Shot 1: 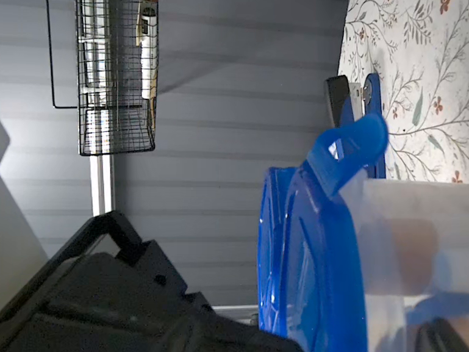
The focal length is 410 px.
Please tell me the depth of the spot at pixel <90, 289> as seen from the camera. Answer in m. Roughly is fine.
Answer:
0.14 metres
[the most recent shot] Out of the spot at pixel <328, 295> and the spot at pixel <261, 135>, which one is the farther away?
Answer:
the spot at pixel <261, 135>
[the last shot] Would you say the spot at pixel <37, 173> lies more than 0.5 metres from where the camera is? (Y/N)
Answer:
Y
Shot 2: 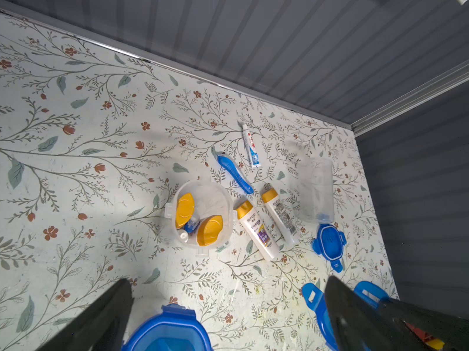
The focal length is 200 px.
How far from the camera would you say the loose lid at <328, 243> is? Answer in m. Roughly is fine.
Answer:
0.51 metres
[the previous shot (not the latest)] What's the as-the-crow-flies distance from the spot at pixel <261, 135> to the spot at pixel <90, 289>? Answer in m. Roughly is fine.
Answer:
0.62 metres
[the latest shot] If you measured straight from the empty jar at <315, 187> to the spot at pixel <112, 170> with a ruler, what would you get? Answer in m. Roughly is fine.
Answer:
0.44 metres
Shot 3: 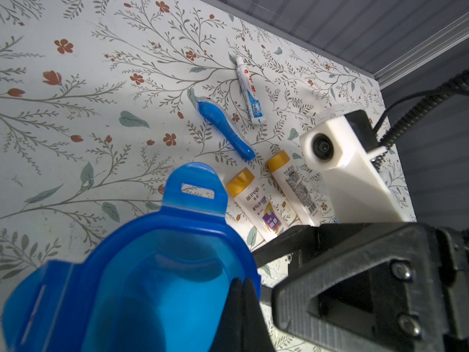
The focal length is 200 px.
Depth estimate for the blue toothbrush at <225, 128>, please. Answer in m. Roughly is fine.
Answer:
0.27 metres
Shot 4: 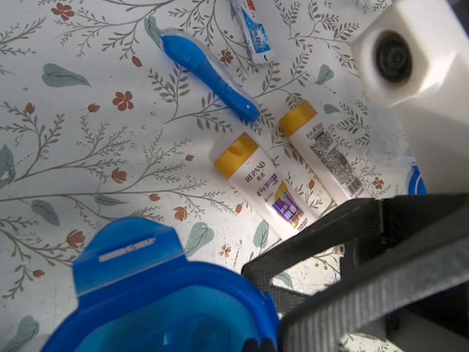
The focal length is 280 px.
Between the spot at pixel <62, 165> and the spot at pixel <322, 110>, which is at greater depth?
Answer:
the spot at pixel <322, 110>
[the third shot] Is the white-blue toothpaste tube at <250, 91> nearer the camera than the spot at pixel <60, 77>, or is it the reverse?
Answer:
the spot at pixel <60, 77>
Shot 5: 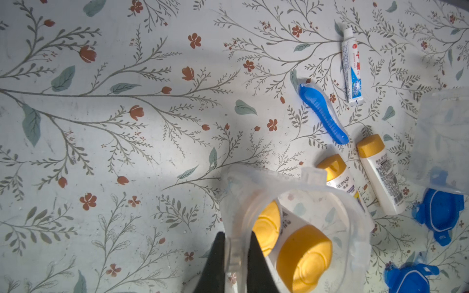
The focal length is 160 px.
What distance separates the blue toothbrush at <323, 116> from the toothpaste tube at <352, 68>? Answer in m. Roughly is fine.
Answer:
0.08 metres
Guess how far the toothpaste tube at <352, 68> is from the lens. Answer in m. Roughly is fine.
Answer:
0.24 metres
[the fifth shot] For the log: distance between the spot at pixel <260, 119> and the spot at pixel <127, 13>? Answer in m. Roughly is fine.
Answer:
0.19 metres
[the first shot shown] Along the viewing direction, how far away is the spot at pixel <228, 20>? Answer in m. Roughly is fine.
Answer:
0.64 metres
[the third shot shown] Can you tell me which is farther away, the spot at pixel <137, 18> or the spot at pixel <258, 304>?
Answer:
the spot at pixel <137, 18>
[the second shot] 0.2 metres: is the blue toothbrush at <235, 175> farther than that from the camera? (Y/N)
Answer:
Y
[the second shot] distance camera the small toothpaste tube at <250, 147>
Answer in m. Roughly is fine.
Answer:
0.46 metres
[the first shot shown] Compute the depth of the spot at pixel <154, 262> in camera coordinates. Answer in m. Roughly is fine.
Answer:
0.18 metres
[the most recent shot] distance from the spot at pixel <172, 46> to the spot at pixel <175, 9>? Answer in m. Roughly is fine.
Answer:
0.04 metres
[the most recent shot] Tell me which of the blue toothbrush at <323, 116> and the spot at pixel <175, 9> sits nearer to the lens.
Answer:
the spot at pixel <175, 9>
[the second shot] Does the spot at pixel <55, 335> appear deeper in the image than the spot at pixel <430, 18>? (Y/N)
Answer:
N
